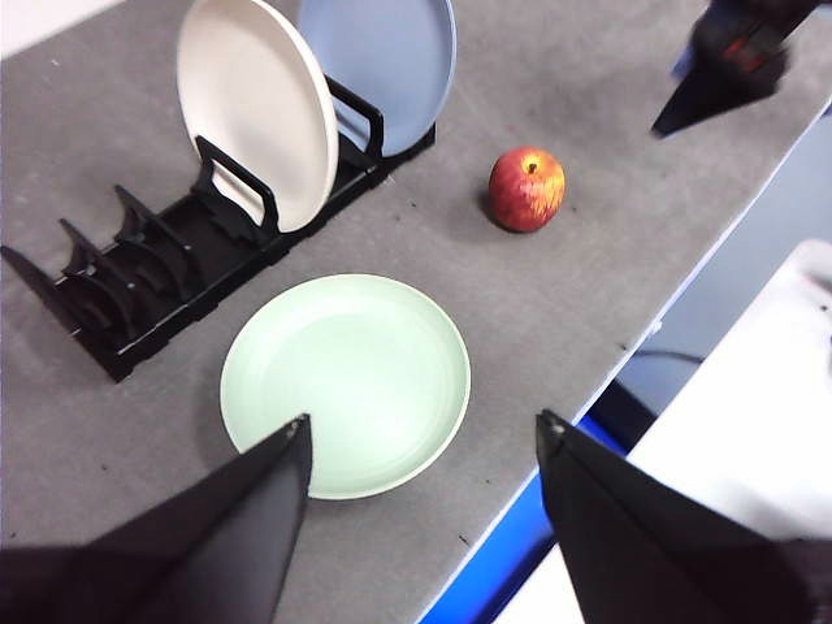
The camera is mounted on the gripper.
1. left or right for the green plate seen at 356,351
Left.
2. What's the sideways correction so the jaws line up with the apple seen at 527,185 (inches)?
3.7 in to the right.
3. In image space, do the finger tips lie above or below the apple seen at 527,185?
Below.
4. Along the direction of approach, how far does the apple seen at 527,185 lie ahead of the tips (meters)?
0.437 m.
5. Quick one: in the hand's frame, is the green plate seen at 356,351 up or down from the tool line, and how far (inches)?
5.5 in down.
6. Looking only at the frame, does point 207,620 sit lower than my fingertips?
Yes.
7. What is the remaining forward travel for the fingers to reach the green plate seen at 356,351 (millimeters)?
352 mm.
